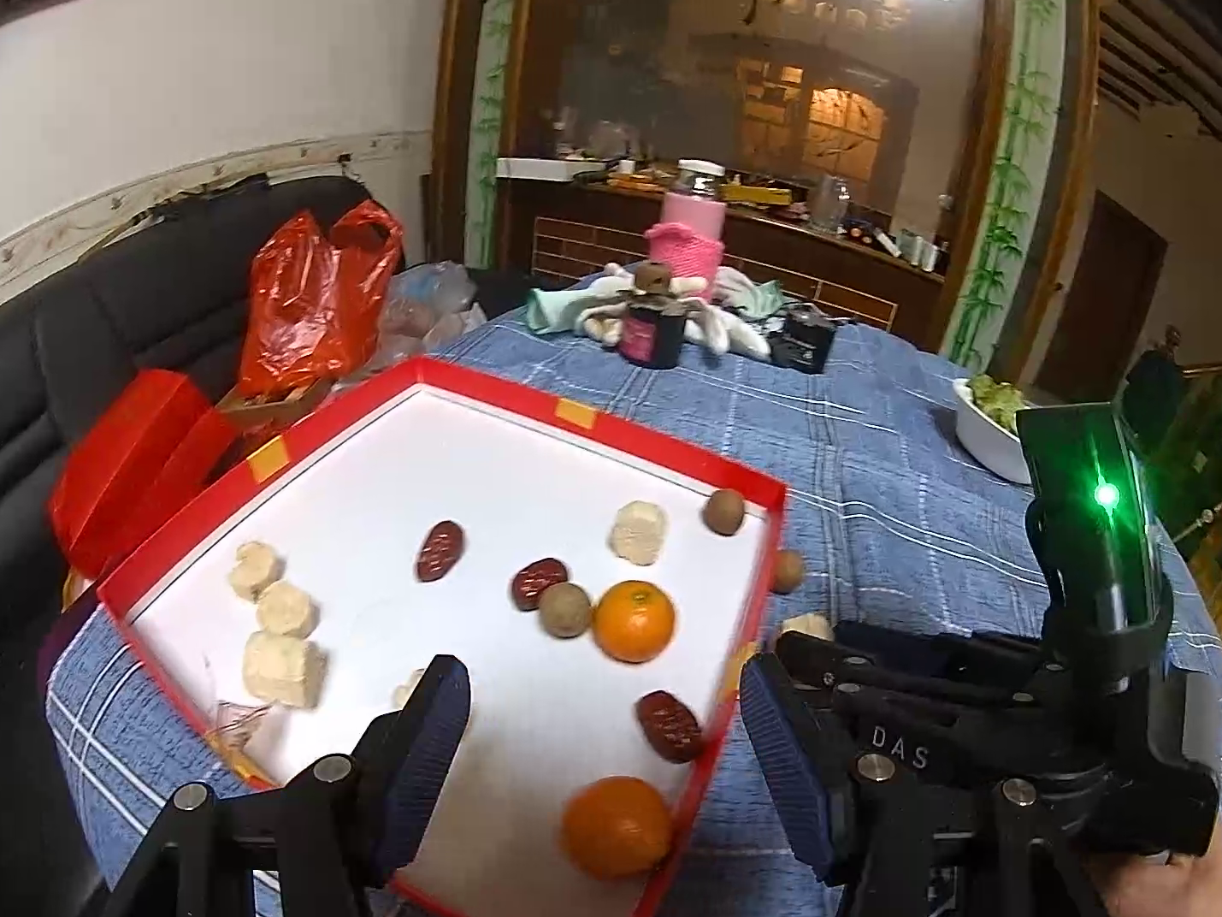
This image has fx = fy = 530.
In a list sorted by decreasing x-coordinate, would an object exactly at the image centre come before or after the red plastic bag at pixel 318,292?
Before.
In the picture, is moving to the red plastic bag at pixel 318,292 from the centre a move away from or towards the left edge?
Towards.
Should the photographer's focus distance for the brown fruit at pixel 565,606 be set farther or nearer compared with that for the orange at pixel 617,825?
Farther.
